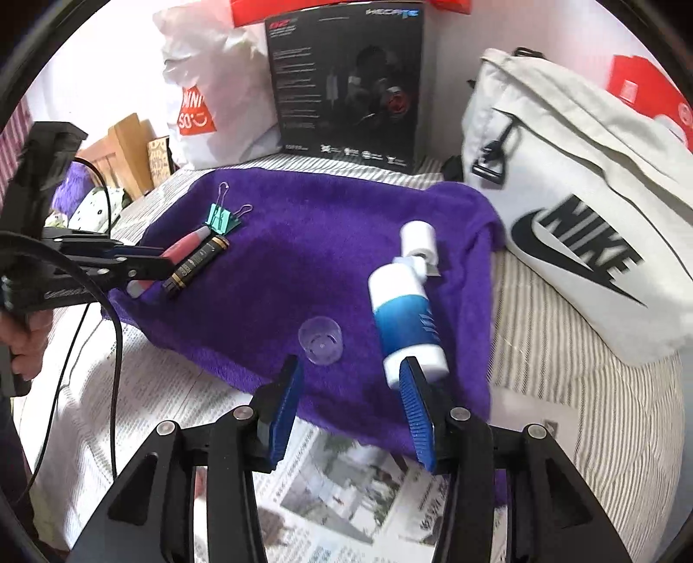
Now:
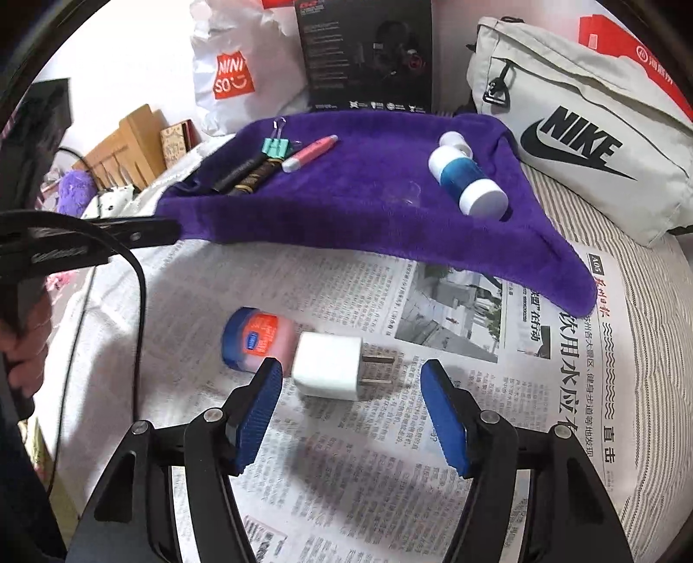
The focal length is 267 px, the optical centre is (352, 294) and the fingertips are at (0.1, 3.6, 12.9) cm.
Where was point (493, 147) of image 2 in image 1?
[471, 243]
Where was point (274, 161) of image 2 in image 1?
[214, 242]
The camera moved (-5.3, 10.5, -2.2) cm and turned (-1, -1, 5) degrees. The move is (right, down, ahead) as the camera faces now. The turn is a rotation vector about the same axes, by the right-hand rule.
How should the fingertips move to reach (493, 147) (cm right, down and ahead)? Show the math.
In image 1: (471, 243)
Lens distortion: too large to triangulate
Depth by eye ≈ 22.7 cm
Right of the camera ≈ 15.3 cm
Down from the camera ≈ -16.0 cm
From the fingertips = (right, down, depth) - fingertips = (15.3, -16.0, 22.7) - (0.1, 3.6, 12.9) = (15.2, -19.6, 9.8) cm
Between the fingers? no
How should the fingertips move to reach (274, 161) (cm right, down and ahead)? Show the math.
In image 1: (214, 242)
Lens distortion: too large to triangulate
Depth by eye ≈ 26.0 cm
Right of the camera ≈ -8.6 cm
Down from the camera ≈ -14.7 cm
From the fingertips = (right, down, depth) - fingertips = (-8.6, -14.7, 26.0) - (0.1, 3.6, 12.9) = (-8.7, -18.3, 13.1) cm
Between the fingers? no
